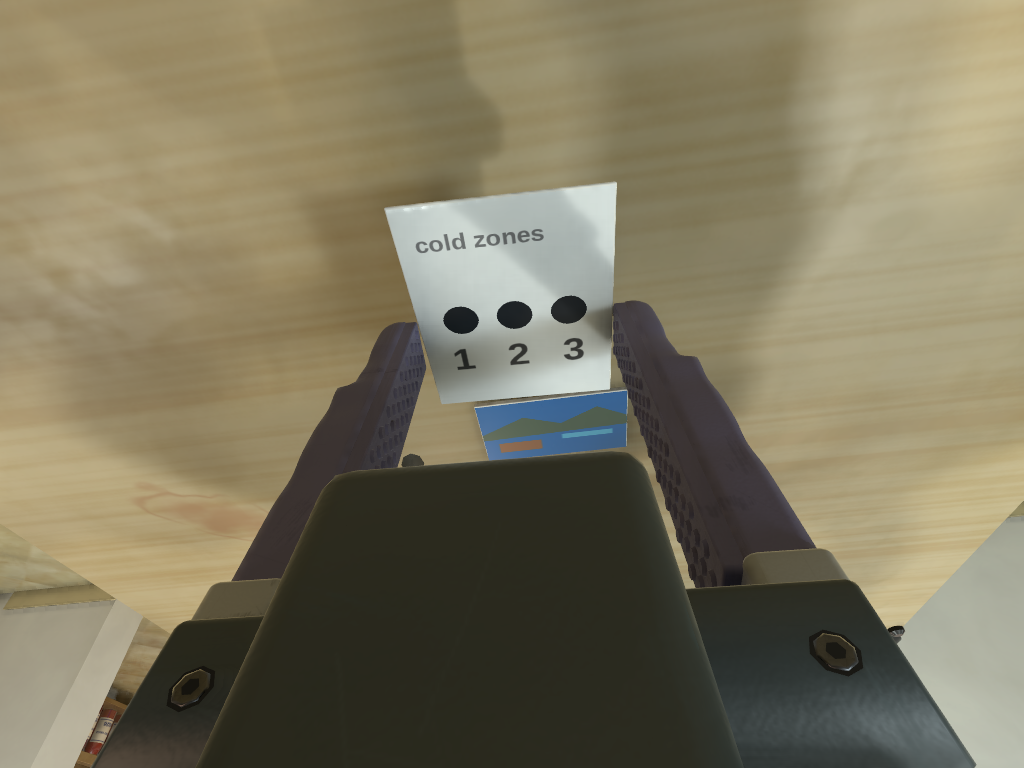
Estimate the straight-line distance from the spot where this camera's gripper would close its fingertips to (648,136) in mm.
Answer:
97

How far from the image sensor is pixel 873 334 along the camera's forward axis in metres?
0.271

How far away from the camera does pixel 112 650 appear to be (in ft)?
6.339

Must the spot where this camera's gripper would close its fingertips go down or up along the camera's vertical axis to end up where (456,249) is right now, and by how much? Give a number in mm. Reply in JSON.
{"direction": "up", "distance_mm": 22}

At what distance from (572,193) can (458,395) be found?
8.1 cm

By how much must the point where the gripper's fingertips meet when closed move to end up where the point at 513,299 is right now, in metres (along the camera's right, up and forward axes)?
(-0.001, 0.010, -0.009)

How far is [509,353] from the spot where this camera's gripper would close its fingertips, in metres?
0.008

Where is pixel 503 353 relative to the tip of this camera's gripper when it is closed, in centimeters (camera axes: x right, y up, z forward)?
(-0.4, -0.5, 0.6)

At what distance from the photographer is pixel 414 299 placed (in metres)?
0.158

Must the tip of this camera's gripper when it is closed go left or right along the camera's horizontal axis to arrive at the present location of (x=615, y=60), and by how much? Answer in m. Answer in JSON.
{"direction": "right", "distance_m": 0.034}

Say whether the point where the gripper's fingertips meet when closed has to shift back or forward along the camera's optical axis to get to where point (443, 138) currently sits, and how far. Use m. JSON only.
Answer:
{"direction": "forward", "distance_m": 0.030}

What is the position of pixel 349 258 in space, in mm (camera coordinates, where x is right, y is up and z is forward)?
(-71, 55, 233)

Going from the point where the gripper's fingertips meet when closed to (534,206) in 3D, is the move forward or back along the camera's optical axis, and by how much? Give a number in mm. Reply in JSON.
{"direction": "back", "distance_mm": 30}

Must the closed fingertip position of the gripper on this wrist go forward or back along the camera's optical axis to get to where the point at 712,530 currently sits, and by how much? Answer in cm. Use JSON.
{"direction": "back", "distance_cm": 8.6}

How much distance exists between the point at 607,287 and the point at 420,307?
2.20 inches

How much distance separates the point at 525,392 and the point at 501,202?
7.1cm

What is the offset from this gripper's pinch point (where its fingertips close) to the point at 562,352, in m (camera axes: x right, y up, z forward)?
(0.015, -0.005, 0.006)

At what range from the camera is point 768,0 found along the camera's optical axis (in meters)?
0.171

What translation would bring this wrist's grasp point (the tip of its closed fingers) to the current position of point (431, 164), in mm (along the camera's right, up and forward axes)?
(-32, 69, 37)

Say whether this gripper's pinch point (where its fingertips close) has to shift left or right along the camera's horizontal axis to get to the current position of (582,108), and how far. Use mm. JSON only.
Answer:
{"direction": "right", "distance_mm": 24}
